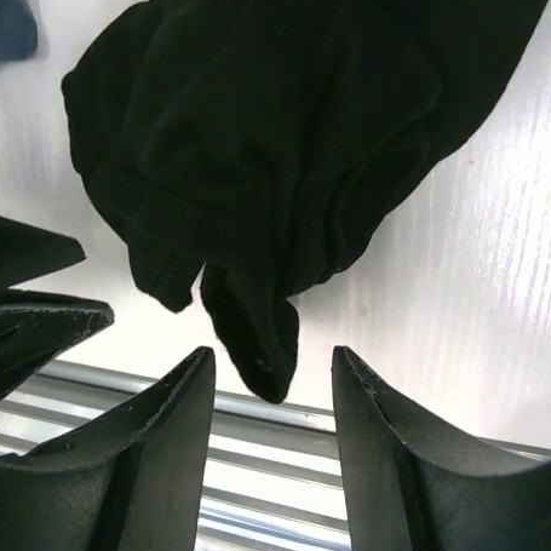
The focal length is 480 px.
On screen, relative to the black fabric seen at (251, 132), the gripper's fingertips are lower.
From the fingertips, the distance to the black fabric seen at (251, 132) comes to 3 in.
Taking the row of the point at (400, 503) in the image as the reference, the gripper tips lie above it.
